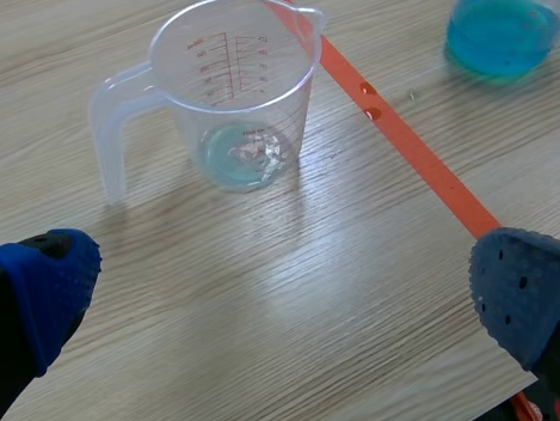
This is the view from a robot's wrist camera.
Looking through the camera, point (453, 388) is about 24.4 cm away.
Along the camera's viewing axis, point (295, 34) is 27.2 cm out.
Seen from the camera, of point (405, 140) and the little pale teal liquid at (240, 156) the further one is point (405, 140).
From the viewpoint of this photo, point (342, 166) is 31.9 cm away.
